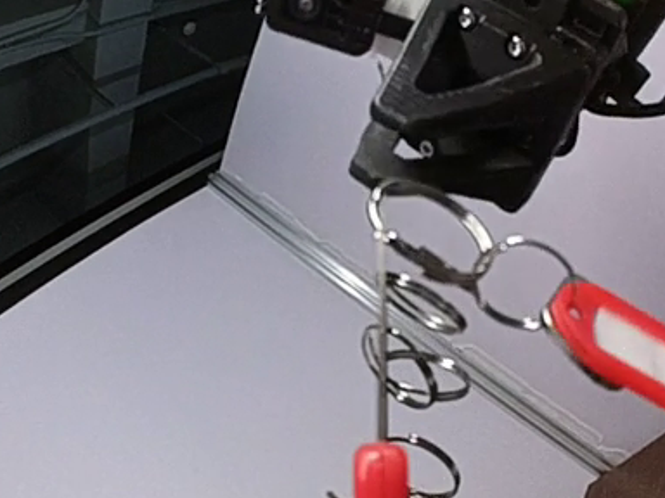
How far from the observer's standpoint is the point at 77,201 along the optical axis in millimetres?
3080

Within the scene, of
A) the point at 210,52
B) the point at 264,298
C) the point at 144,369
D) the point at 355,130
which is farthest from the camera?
the point at 210,52

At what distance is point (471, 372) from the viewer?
102.3cm

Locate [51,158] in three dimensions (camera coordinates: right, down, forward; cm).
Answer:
(-161.2, -51.1, 305.1)

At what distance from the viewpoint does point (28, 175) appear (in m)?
3.21

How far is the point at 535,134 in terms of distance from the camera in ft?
0.68

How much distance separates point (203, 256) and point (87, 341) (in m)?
0.28

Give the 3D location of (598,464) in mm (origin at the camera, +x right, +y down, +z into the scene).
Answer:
(482, 399, 944)

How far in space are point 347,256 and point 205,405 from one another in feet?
1.28

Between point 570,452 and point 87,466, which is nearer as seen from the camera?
point 87,466

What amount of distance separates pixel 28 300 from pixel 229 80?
2930 mm

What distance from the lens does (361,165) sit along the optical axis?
0.18 m

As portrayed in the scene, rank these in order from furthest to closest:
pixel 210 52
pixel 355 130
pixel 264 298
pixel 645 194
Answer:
pixel 210 52 > pixel 264 298 > pixel 355 130 > pixel 645 194

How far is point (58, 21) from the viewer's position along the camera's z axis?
224.0cm

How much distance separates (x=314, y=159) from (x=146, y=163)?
2.51 m

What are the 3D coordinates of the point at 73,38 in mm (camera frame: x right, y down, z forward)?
(-1163, -924, 2314)

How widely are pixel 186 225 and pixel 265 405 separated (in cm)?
39.0

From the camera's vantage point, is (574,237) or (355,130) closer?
(574,237)

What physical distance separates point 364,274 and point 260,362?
0.27m

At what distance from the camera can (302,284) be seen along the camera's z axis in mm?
1072

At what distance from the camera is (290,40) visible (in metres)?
0.91

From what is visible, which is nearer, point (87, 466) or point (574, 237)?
point (87, 466)

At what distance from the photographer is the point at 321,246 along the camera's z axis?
3.600 feet
